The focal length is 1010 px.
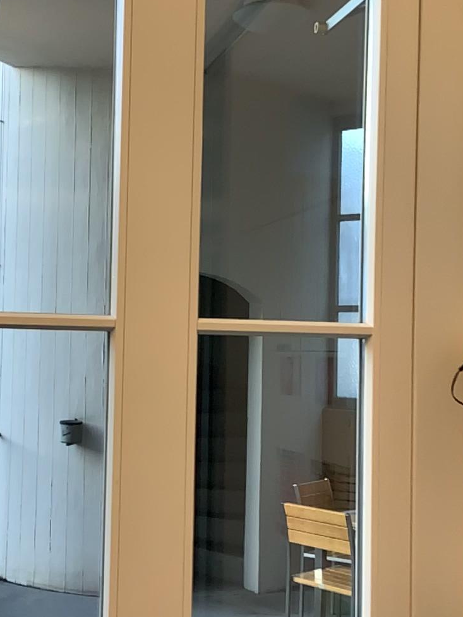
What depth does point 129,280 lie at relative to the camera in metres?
1.93

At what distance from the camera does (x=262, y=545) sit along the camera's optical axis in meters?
3.79

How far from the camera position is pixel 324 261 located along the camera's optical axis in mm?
3181

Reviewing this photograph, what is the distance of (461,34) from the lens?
6.92 feet

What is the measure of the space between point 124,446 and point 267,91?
7.21ft

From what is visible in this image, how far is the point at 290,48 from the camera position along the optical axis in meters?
3.44

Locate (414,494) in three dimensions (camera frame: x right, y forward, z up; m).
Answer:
(0.36, 2.06, -0.37)

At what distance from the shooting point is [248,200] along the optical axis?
400 centimetres

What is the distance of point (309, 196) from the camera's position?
10.6ft

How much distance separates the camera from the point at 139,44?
76.6 inches

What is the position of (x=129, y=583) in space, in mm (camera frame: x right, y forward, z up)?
(-191, 1883, -517)

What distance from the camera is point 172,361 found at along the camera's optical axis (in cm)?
194

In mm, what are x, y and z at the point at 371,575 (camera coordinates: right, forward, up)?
(276, 2029, -528)
